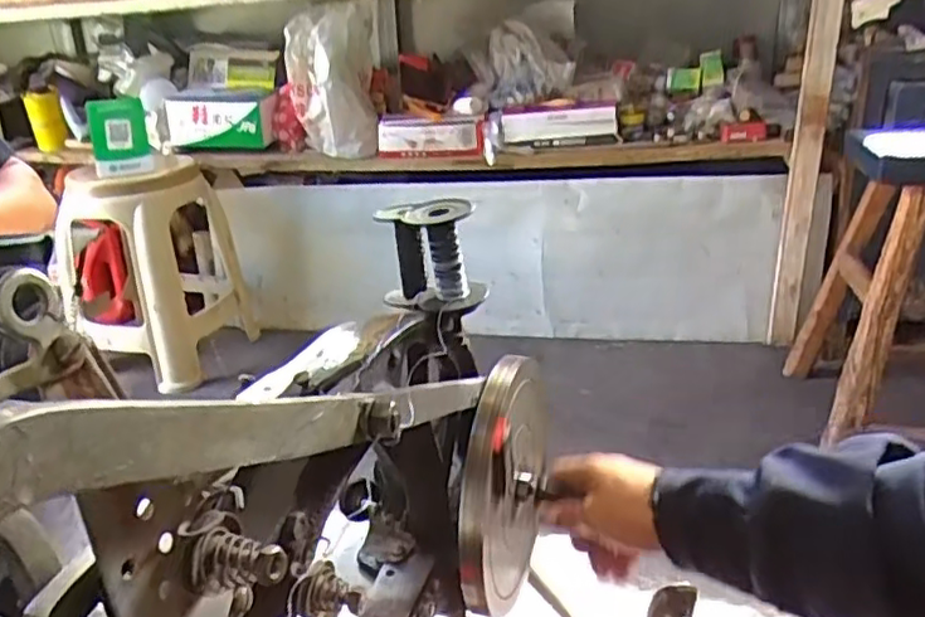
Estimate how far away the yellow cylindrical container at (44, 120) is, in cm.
163.4
